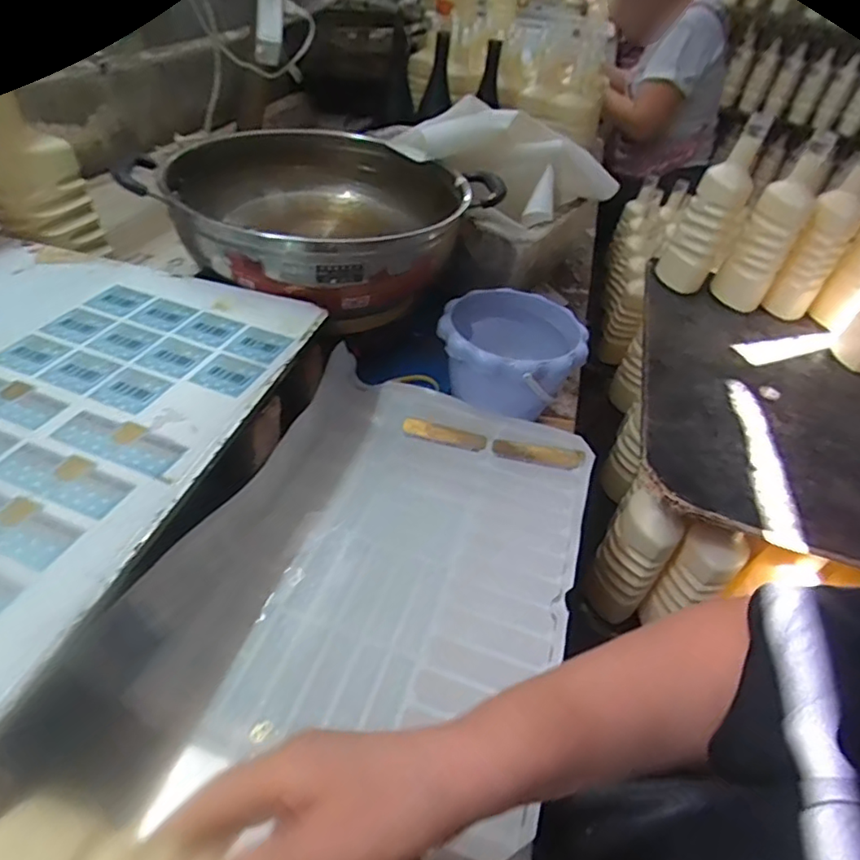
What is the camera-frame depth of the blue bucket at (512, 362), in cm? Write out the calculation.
Opposite edges: (436, 334), (588, 334)
Actual size parallel to the image plane ≈ 17.0 cm
Size in pixels = 588 - 436 = 152 px
Focal length ≈ 580 px
Distance = focal length × actual size / size in pixels = 580 × 17.0 / 152 = 64.9 cm
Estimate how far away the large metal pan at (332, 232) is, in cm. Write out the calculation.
Opposite edges: (117, 168), (443, 266)
Actual size parallel to the image plane ≈ 39.1 cm
Size in pixels = √((443 - 117)² + (266 - 168)²) = 340 px
Distance = focal length × actual size / size in pixels = 580 × 39.1 / 340 = 66.7 cm
